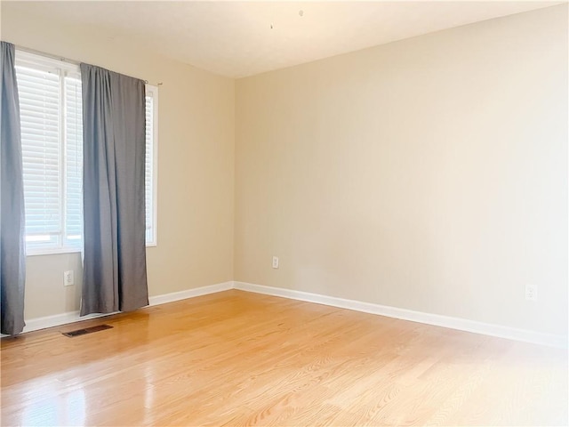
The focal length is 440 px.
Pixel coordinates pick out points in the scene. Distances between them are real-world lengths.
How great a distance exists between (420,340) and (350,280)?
108cm

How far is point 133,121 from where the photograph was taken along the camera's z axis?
13.1ft

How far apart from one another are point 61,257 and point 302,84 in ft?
9.25

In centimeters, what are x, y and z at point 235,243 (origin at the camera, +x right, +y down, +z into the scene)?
(-59, 36, 520)

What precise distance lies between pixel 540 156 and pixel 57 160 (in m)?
3.74

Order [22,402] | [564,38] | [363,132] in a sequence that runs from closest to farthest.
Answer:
1. [22,402]
2. [564,38]
3. [363,132]

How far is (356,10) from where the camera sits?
3248 millimetres

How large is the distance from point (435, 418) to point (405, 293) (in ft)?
6.08

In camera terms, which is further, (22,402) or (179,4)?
(179,4)

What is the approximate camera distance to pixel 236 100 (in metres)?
5.12

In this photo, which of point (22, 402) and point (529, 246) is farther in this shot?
point (529, 246)

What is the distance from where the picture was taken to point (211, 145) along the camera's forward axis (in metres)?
4.88

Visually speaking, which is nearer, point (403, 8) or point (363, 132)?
point (403, 8)

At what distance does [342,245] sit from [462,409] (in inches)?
88.1

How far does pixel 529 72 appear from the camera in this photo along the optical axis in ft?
10.7

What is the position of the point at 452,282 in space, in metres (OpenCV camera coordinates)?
(1.40, 0.57, 3.63)

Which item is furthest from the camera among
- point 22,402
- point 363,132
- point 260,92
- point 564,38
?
point 260,92

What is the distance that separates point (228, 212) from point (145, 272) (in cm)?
134

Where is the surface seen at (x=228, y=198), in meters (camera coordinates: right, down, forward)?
(-0.66, -0.17, 5.14)

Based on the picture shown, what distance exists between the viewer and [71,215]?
363 cm

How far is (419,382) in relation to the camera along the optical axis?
2490mm

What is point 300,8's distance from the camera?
10.6 ft

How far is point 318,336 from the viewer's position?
11.0ft
